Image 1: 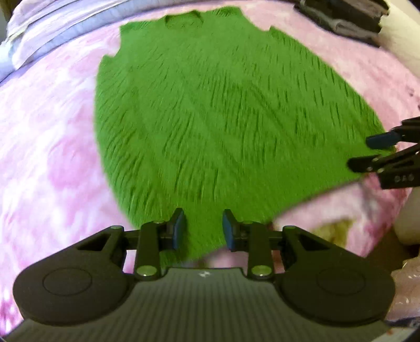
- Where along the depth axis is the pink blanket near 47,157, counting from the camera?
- Approx. 7.4in
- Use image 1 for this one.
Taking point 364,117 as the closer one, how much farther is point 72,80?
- Approx. 3.2in
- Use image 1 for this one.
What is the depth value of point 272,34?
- Approx. 13.6in
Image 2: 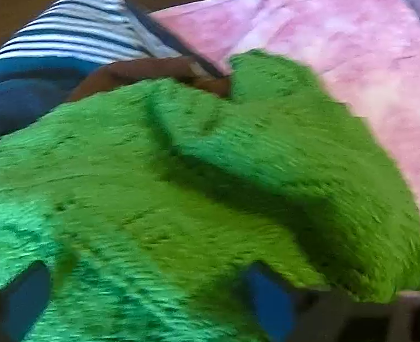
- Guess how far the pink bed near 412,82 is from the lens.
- Approx. 20.3in
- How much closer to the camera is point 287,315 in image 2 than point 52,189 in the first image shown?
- 2.4in
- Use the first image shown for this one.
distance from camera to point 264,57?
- Approx. 11.1in
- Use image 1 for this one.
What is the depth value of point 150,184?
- Approx. 6.6in
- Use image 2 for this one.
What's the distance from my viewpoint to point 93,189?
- Approx. 6.2in
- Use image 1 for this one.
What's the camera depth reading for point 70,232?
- Approx. 5.6in
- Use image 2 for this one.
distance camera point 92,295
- Approx. 5.5in
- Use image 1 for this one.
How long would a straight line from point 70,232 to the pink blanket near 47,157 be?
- Approx. 4.6in
